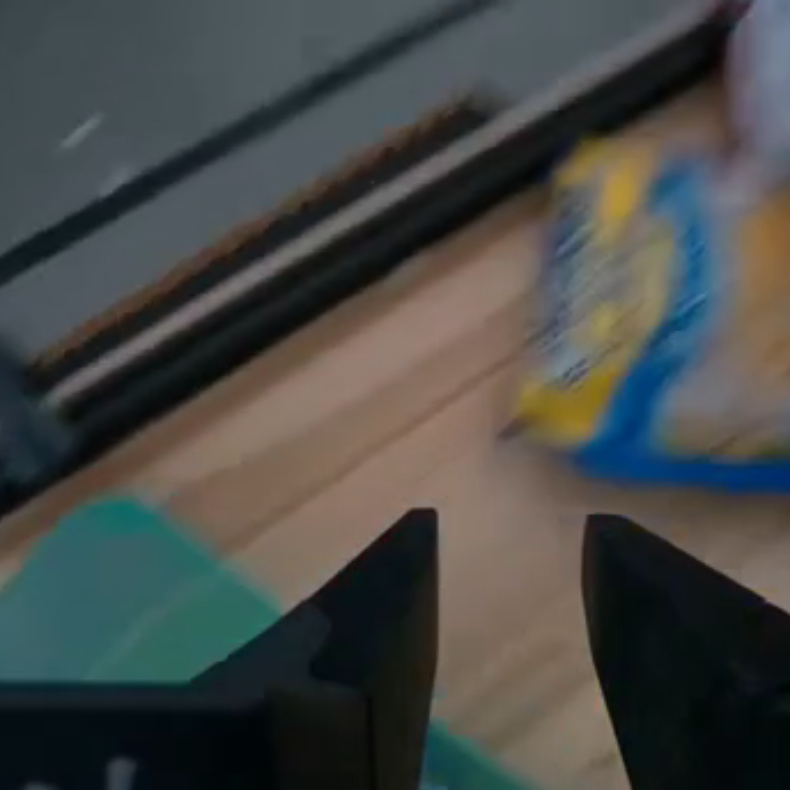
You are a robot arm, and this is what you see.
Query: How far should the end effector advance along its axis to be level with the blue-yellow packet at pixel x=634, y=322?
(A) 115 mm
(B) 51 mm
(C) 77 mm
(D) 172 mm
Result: D
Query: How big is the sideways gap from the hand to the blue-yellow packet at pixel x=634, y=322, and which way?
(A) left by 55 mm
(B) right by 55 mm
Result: B
